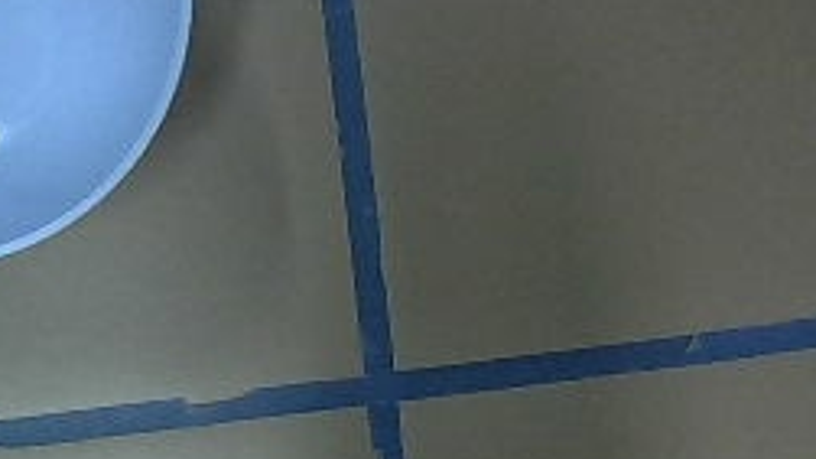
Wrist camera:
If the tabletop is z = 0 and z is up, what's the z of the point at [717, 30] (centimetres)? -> It's 0.0 centimetres up.
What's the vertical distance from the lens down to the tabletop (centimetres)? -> The camera is at 49.2 centimetres.
